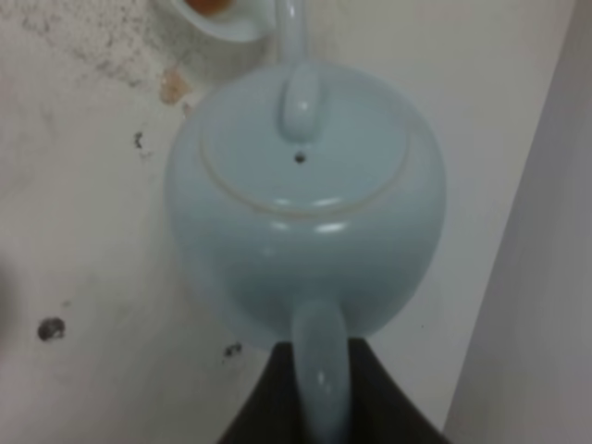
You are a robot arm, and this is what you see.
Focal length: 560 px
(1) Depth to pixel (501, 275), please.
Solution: 420 millimeters.
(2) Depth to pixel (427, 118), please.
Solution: 331 millimeters.
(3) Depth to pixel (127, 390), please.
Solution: 233 millimeters.
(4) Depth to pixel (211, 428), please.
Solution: 263 millimeters.
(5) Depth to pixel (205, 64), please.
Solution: 236 millimeters.
